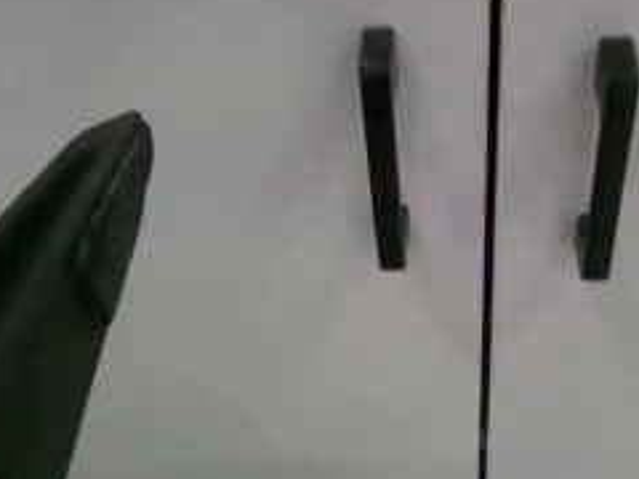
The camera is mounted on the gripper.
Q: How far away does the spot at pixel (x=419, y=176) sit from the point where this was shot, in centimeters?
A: Around 31.0 centimeters
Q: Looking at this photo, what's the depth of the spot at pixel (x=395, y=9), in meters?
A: Around 0.266 meters
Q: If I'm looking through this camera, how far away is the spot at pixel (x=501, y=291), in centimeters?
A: Around 34.3 centimeters
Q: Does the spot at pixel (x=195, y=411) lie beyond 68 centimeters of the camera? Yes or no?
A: No
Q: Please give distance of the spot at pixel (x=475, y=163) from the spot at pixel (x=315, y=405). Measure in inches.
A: Around 6.5 inches
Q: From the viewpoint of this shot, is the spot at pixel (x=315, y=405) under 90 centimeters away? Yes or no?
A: Yes
